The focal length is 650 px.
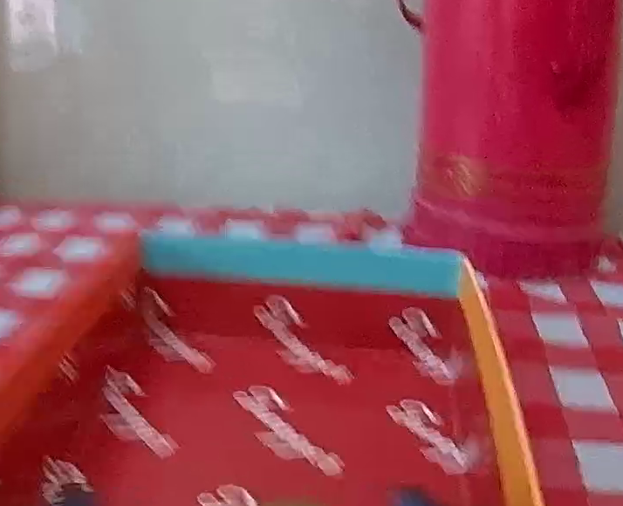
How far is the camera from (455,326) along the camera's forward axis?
30.9 cm

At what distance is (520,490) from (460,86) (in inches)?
12.01

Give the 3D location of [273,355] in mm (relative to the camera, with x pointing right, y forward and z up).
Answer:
(-19, 323, -51)

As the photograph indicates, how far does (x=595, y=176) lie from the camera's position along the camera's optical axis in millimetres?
421

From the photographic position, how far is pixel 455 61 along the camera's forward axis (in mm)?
412

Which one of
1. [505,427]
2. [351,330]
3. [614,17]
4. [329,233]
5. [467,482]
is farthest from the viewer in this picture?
[329,233]

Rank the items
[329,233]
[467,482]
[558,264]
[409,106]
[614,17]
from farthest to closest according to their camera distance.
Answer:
[409,106], [329,233], [558,264], [614,17], [467,482]

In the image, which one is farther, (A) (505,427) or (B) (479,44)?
(B) (479,44)

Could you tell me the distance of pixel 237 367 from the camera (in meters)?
0.31

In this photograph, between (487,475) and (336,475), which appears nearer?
(487,475)

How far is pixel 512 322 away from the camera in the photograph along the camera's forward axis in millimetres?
373

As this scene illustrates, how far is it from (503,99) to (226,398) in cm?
25.6

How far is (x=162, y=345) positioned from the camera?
32.5 cm

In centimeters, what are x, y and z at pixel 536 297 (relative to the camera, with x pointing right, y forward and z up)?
(14.6, 40.6, -2.6)

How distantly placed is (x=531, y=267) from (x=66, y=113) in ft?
1.43

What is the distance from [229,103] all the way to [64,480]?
0.40 metres

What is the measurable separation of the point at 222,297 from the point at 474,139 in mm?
201

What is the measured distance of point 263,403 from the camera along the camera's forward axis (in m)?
0.28

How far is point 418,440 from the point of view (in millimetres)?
264

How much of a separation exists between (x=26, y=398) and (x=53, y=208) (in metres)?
0.39

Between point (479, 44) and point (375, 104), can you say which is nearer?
point (479, 44)

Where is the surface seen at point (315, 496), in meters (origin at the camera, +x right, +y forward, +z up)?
(0.002, 0.230, -0.090)

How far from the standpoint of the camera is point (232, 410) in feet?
0.92
